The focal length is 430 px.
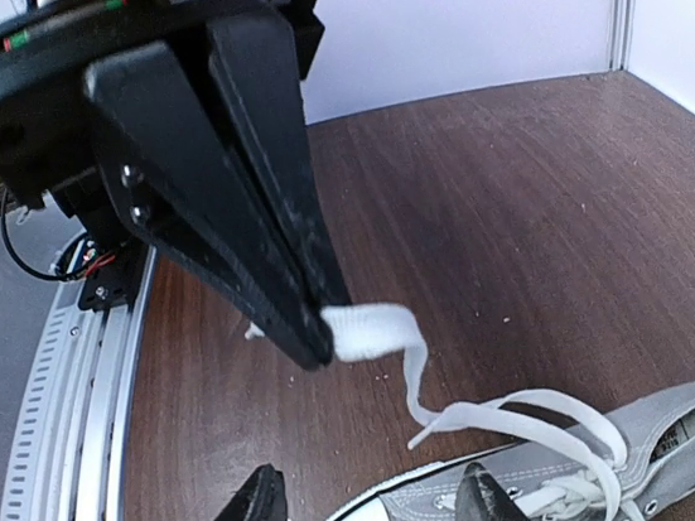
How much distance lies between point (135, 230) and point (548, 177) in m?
0.385

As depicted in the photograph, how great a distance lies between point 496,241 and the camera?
13.38 inches

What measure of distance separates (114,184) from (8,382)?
37.8 centimetres

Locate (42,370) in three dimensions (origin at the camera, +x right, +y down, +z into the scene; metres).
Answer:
(-0.290, 0.104, 0.327)

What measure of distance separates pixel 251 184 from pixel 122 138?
2.8 centimetres

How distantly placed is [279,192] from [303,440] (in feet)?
0.692

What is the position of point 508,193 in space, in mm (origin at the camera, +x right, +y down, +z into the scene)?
(152, -63, 380)

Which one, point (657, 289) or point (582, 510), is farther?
point (657, 289)

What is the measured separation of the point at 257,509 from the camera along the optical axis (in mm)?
74

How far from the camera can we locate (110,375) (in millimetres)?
313

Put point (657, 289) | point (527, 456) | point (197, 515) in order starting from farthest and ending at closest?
1. point (657, 289)
2. point (197, 515)
3. point (527, 456)

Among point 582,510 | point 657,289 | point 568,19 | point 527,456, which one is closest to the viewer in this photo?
point 582,510

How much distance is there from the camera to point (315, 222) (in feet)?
0.295

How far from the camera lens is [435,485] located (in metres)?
0.187

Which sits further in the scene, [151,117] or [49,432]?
[49,432]

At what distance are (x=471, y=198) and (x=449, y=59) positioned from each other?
28.4cm

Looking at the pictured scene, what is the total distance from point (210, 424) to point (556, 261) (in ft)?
0.941

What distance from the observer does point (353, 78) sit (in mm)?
550

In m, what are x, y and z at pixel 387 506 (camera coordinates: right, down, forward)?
(0.019, 0.118, 0.181)

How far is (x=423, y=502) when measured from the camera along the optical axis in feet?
0.580

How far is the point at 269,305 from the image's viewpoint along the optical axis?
0.087 meters

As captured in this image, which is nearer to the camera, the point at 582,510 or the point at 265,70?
the point at 265,70

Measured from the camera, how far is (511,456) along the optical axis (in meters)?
0.189
